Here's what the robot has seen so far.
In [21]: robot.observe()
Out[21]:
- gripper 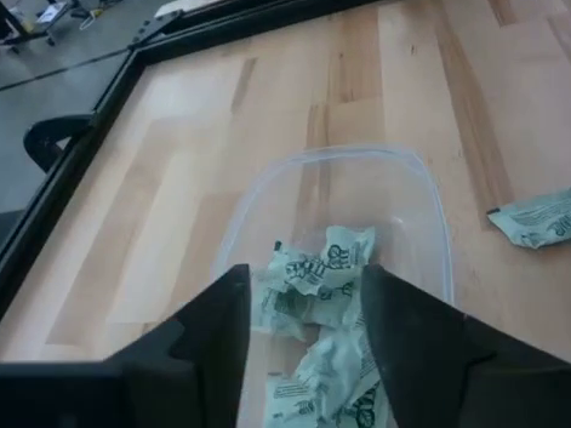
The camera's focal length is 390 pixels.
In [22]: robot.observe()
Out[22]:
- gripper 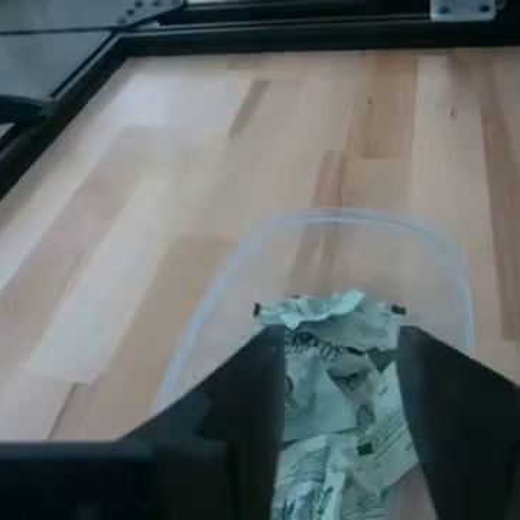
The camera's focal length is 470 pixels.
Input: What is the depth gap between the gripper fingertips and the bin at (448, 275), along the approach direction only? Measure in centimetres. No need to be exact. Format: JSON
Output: {"estimate_cm": 12}
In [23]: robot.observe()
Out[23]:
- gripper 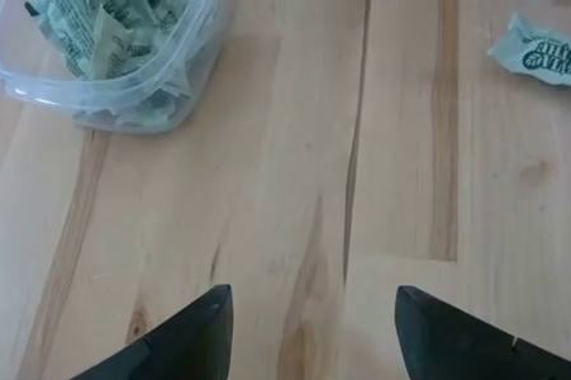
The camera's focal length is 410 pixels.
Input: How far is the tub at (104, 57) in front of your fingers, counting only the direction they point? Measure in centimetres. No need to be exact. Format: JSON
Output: {"estimate_cm": 8}
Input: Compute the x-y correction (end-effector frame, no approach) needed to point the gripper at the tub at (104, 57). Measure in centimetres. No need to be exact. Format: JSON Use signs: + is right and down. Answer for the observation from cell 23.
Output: {"right_cm": -8, "down_cm": -7}
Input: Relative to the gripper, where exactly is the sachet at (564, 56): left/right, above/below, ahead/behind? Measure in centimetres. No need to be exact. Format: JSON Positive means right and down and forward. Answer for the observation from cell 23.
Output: {"right_cm": 12, "down_cm": -7, "forward_cm": 10}
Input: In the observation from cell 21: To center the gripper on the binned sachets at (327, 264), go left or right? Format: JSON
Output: {"estimate": "right"}
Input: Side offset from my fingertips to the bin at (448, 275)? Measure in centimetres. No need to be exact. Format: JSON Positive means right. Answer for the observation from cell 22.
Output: {"right_cm": 6}
